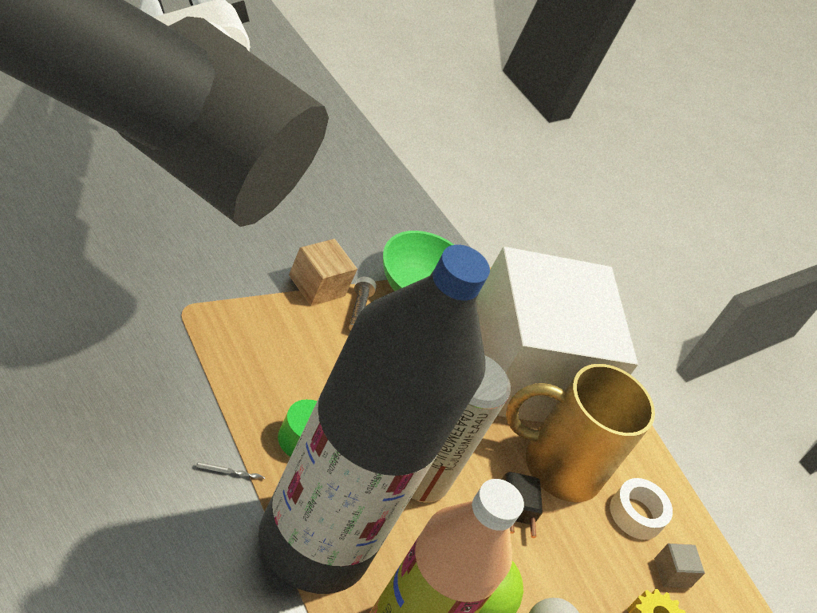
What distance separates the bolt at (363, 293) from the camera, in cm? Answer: 112.8 cm
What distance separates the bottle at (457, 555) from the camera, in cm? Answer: 81.0 cm
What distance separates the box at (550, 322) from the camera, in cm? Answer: 106.4 cm
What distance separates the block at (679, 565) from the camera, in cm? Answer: 102.6 cm
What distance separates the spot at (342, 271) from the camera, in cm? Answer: 110.2 cm
